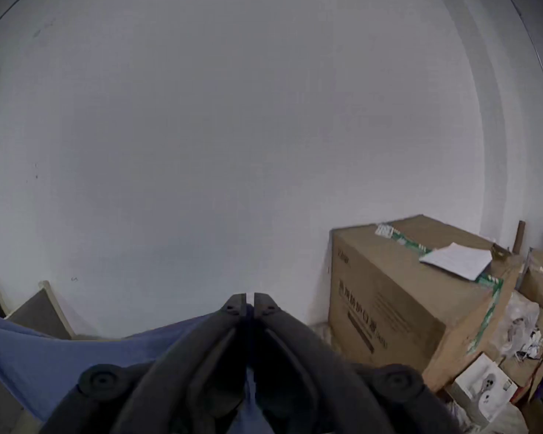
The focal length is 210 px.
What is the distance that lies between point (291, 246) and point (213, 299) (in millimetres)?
406

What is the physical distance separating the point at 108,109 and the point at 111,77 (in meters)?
0.142

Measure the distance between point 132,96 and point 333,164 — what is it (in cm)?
82.6

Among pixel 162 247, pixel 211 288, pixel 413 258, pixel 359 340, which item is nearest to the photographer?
pixel 413 258

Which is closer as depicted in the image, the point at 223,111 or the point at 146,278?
the point at 223,111

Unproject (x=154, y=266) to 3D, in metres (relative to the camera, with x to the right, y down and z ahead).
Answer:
(-0.481, 0.211, 0.761)

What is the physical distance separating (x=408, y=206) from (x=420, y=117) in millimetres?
451

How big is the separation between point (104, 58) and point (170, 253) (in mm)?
894

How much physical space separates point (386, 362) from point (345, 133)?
2.676ft

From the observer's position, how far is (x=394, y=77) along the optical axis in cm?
72.5

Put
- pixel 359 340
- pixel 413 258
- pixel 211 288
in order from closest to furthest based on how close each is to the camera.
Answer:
pixel 413 258 < pixel 359 340 < pixel 211 288

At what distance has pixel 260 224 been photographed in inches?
31.39

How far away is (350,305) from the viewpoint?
0.724 metres

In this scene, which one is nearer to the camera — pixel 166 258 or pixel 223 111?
pixel 223 111

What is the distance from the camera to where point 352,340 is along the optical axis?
69.7cm

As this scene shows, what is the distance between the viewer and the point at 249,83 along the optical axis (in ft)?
2.146

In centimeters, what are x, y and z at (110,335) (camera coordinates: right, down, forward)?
(-87.4, 68.2, 80.7)

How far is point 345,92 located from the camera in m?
0.718

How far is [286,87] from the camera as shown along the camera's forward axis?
68.0cm

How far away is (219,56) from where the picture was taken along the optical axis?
605 mm

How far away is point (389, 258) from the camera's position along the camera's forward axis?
22.89 inches

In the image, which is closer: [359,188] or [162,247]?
[162,247]

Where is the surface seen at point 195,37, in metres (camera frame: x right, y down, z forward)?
(-0.272, -0.684, 0.563)
